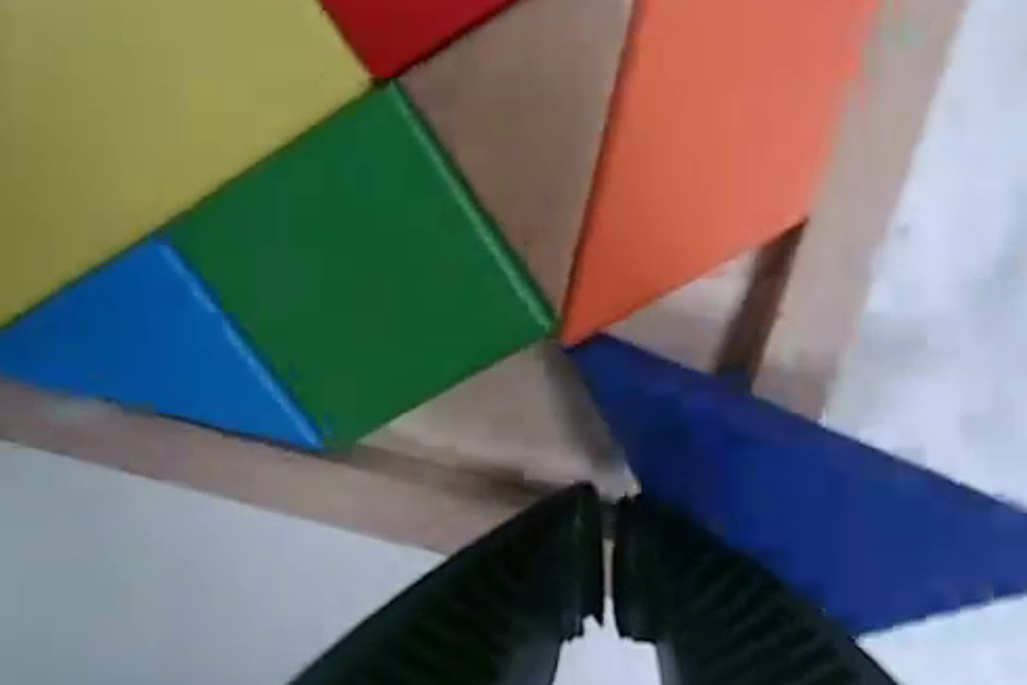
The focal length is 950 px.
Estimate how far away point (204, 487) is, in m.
0.147
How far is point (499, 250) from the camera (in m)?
0.130
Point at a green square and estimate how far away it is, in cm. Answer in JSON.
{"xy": [353, 254], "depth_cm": 13.1}
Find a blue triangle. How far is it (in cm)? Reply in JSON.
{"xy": [133, 336], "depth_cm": 13.6}
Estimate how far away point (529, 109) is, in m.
0.127
